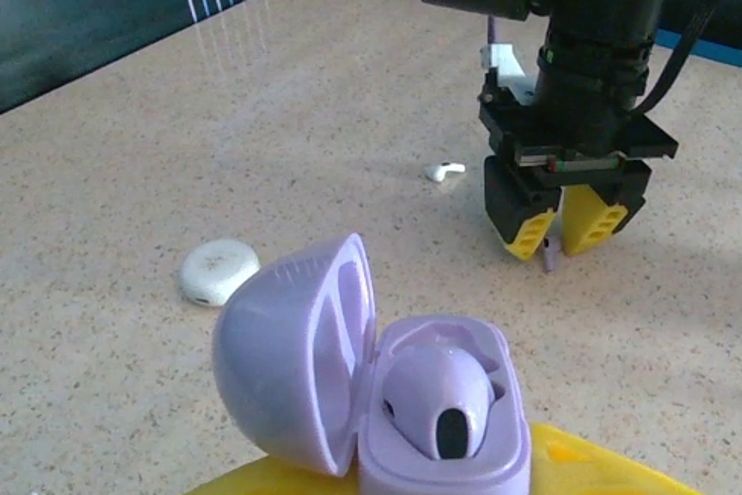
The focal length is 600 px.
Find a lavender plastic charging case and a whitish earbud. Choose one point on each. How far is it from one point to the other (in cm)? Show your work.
Lavender plastic charging case: at (299, 361), depth: about 6.0 cm
Whitish earbud: at (438, 389), depth: about 6.5 cm
Difference across the image: about 1.5 cm
Depth difference = 6.5 - 6.0 = 0.5 cm
Distance = sqrt(difference across the image^2 + depth difference^2) = sqrt(1.5^2 + 0.5^2) = 1.6 cm
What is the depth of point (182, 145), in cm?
49.4
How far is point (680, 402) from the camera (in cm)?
32.8
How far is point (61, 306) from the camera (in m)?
0.37
